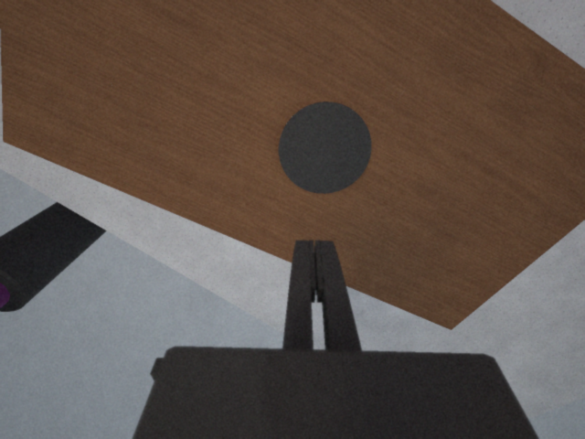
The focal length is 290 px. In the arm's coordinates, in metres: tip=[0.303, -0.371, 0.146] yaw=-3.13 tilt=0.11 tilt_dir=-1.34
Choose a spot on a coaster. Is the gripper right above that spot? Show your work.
Coaster: pixel (324, 147)
Going straight down, the gripper lands at: (310, 154)
Gap right in the image ≈ 0.013 m
Gap up in the image ≈ 0.007 m
Image right, in the arm's axes = (cos(yaw), sin(yaw)) = (cos(-3.13), sin(-3.13)) = (-1.000, -0.012)
Image up, in the arm's axes = (-sin(yaw), cos(yaw)) = (0.012, -1.000)
Move = gap right * image right + gap up * image up = 0.013 * (-1.000, -0.012) + 0.007 * (0.012, -1.000) = (-0.013, -0.007) m
Goal = tip + move = (0.303, -0.371) + (-0.013, -0.007) = (0.290, -0.378) m
Distance to move = sqrt((-0.013)^2 + (-0.007)^2) = 0.015 m
Lined up (within 0.02 m)? 0.015 < 0.02, so yes
